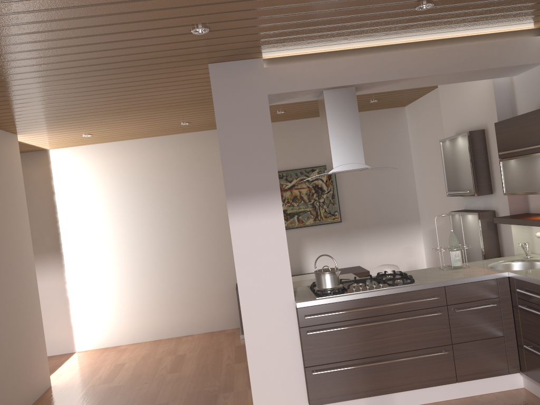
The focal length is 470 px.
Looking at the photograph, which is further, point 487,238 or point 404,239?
point 404,239

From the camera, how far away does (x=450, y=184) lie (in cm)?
476

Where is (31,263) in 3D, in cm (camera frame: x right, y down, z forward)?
(-250, 64, 491)

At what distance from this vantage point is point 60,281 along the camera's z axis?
618 centimetres

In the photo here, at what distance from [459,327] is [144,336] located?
426 centimetres

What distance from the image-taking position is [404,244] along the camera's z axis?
255 inches

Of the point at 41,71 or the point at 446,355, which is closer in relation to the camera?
the point at 41,71

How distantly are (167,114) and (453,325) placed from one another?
3407 mm

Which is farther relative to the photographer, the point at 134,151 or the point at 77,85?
the point at 134,151

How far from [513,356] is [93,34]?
3573mm

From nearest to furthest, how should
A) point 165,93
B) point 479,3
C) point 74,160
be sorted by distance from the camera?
point 479,3 → point 165,93 → point 74,160

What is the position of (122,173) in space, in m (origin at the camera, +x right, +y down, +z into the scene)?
(-1.97, -0.38, 6.24)

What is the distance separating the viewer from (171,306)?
20.6 ft

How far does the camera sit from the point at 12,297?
14.5 feet

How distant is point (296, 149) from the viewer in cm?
639

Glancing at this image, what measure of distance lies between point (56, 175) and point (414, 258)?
497cm

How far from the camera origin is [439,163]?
5657 millimetres

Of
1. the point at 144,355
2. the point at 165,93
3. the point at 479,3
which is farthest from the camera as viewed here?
the point at 144,355

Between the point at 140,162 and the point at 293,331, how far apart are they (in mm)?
3718

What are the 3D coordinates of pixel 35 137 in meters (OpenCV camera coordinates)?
(-2.63, -0.73, 5.23)

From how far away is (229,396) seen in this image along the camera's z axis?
4.10 meters

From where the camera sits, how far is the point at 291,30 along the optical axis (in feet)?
9.61

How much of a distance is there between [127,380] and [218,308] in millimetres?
1712
